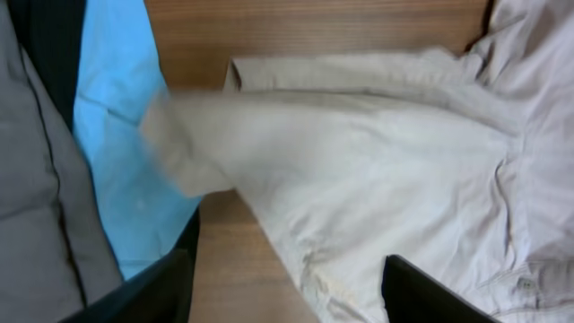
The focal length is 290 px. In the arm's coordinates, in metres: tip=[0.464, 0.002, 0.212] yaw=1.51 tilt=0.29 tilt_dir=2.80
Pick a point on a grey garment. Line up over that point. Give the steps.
Grey garment: pixel (52, 238)
Going straight down, the gripper lands at: (270, 160)
Offset right in the picture ≈ -0.202 m
Offset up in the picture ≈ -0.067 m
Picture right, in the arm's axes = (cos(yaw), sin(yaw)) = (cos(1.51), sin(1.51)) = (0.061, 0.998)
Picture up, in the arm's axes = (-sin(yaw), cos(yaw)) = (-0.998, 0.061)
Move = offset right × picture right + offset up × picture up = -0.202 × (0.061, 0.998) + (-0.067) × (-0.998, 0.061) = (0.055, -0.206) m
Target = tip + move = (0.464, 0.002) + (0.055, -0.206) = (0.519, -0.204) m
Distance to move = √(0.055² + (-0.206)²) = 0.213 m
Lined up already (within 0.02 m)? 0.213 ≥ 0.02, so no
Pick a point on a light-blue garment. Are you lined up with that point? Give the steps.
Light-blue garment: pixel (146, 211)
Going straight down, the gripper lands at: (270, 160)
Offset right in the picture ≈ -0.123 m
Offset up in the picture ≈ -0.049 m
Picture right, in the arm's axes = (cos(yaw), sin(yaw)) = (cos(1.51), sin(1.51)) = (0.061, 0.998)
Picture up, in the arm's axes = (-sin(yaw), cos(yaw)) = (-0.998, 0.061)
Move = offset right × picture right + offset up × picture up = -0.123 × (0.061, 0.998) + (-0.049) × (-0.998, 0.061) = (0.041, -0.126) m
Target = tip + move = (0.464, 0.002) + (0.041, -0.126) = (0.505, -0.124) m
Distance to move = √(0.041² + (-0.126)²) = 0.133 m
Lined up (within 0.02 m)? 0.133 ≥ 0.02, so no
